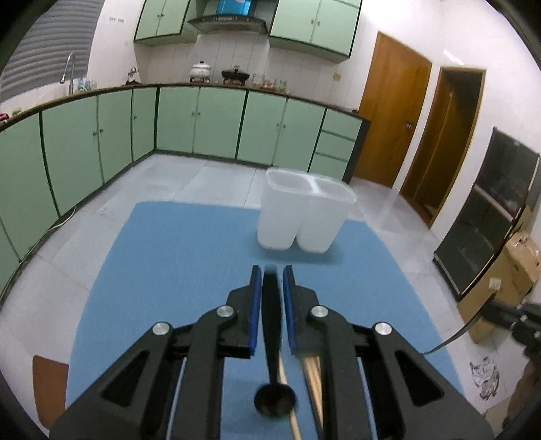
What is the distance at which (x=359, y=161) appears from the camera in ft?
8.171

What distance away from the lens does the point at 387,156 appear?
241.4cm

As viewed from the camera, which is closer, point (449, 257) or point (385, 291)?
point (385, 291)

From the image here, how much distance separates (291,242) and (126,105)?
178.4 cm

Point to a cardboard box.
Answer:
[507, 270]

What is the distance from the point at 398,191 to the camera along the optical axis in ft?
8.478

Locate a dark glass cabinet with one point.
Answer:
(490, 216)

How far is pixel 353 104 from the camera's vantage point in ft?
6.791

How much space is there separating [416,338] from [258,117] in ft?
6.373

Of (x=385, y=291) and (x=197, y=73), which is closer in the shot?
(x=385, y=291)

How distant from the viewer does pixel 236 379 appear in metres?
0.182

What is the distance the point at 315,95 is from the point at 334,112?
1.881 ft

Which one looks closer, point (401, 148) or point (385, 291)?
point (385, 291)

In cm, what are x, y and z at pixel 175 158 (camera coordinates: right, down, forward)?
(-99.9, -65.8, 192.2)

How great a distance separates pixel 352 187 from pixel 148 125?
7.521ft

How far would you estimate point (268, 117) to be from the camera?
1757 mm

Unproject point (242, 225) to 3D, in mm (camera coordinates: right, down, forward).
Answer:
(-58, 7, 412)

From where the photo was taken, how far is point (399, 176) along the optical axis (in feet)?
8.327

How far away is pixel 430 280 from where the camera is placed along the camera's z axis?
45.05 inches

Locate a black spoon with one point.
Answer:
[272,338]
